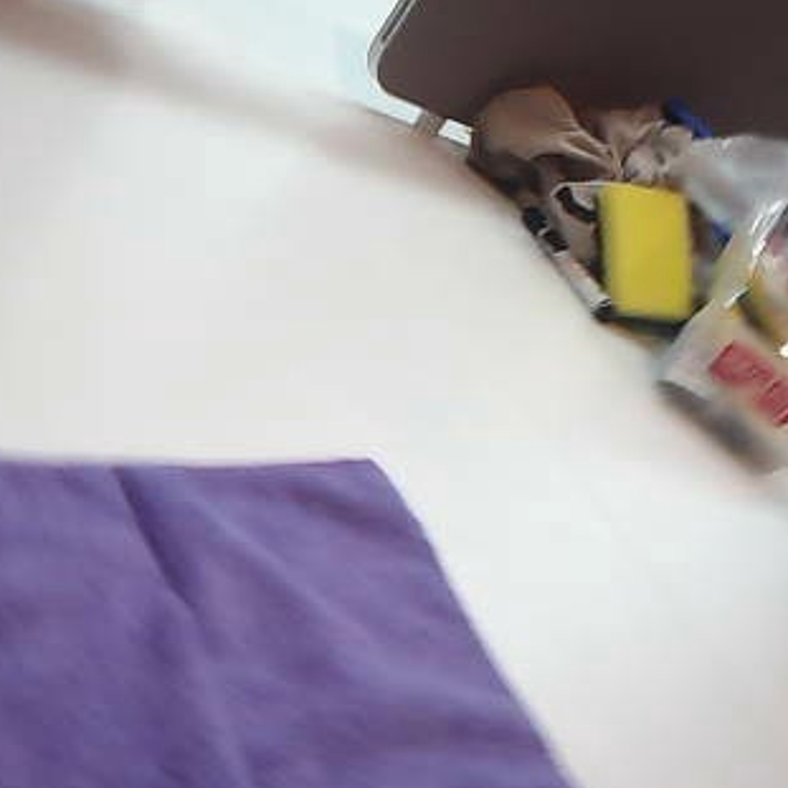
the yellow sponge span	110 millimetres
sensor-to-yellow sponge distance	914 millimetres
